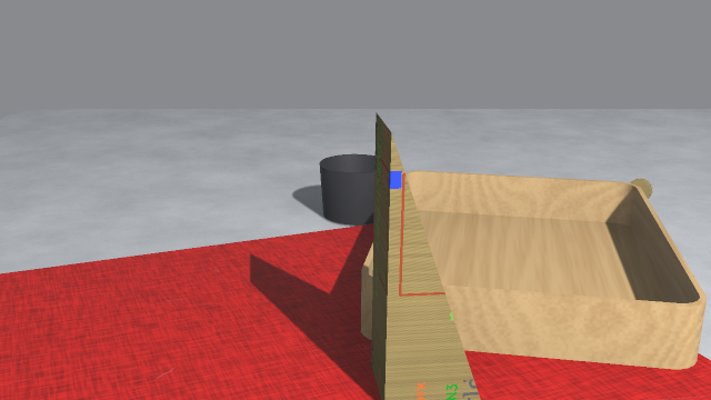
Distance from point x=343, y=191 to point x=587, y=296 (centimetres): 23.2
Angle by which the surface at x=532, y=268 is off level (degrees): 0
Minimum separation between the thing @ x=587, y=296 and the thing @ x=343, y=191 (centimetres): 0.8
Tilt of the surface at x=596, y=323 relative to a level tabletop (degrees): 90
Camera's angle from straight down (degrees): 72
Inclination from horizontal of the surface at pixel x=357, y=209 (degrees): 86
